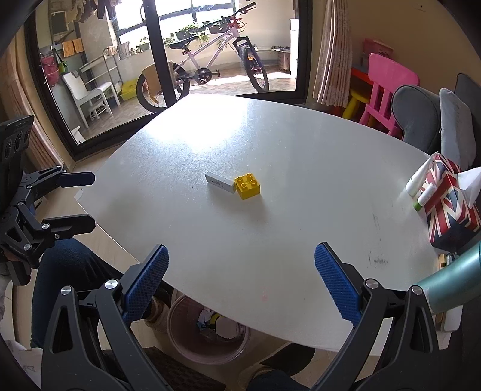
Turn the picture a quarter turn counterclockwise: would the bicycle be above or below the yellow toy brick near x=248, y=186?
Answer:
below
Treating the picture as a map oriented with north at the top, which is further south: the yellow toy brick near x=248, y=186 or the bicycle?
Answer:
the yellow toy brick
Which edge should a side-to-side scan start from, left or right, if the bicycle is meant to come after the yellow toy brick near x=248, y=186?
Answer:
right
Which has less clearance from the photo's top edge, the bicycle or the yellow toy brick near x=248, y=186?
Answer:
the bicycle
